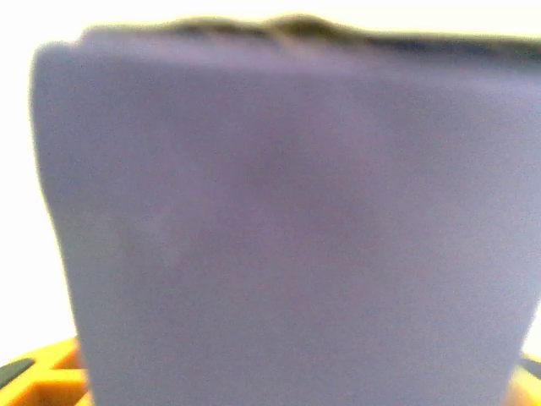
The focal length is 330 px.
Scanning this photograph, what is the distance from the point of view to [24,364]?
0.06 m

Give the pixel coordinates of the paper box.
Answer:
(280, 228)

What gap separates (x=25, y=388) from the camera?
5.6 cm
